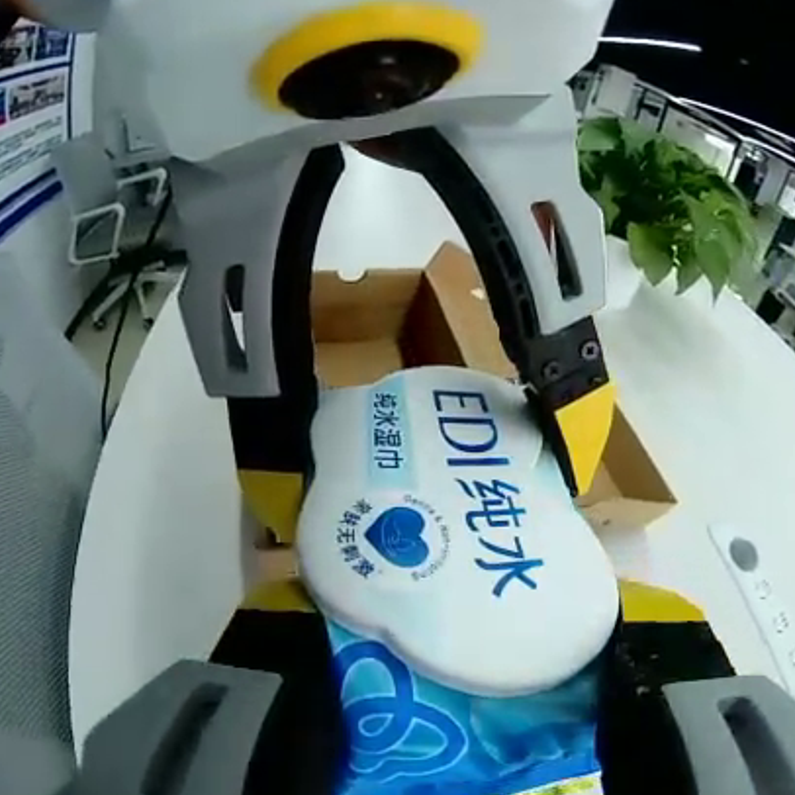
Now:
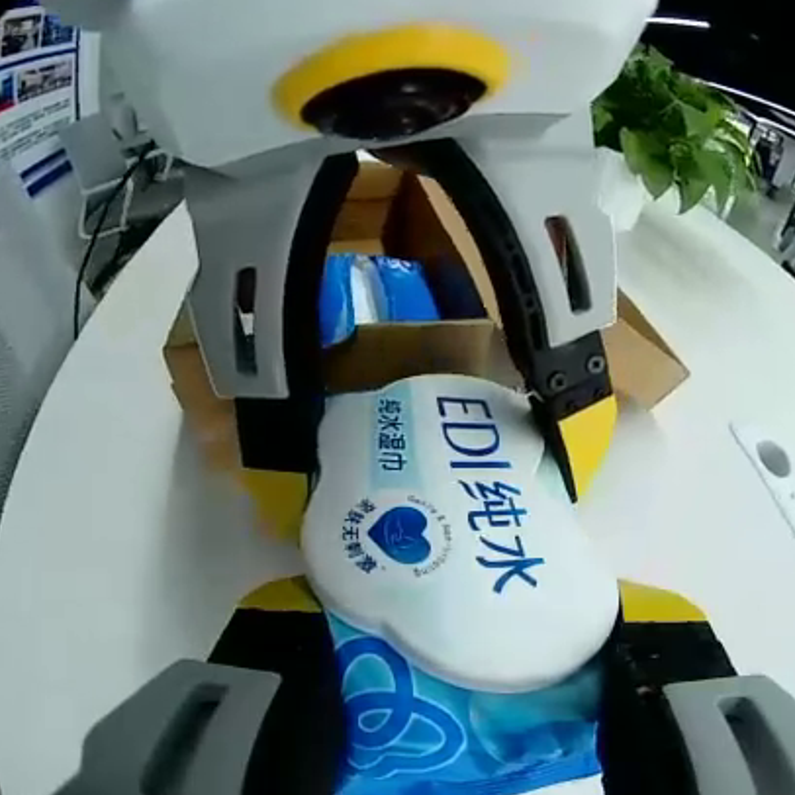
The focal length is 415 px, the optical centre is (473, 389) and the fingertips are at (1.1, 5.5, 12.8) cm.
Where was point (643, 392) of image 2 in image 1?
[633, 515]
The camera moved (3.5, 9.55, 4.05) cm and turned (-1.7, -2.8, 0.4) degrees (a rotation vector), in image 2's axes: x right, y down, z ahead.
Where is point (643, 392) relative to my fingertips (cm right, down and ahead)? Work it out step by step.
Same point in image 1: (633, 515)
Lens distortion: too large to triangulate
Depth by eye ≈ 26.1 cm
Right of the camera ≈ 11.3 cm
Down from the camera ≈ 0.2 cm
From the fingertips = (right, down, depth) - fingertips = (11.3, 0.2, 26.1) - (1.1, 5.5, 12.8) = (10.2, -5.3, 13.3) cm
Would closing now pinch that exact spot? no
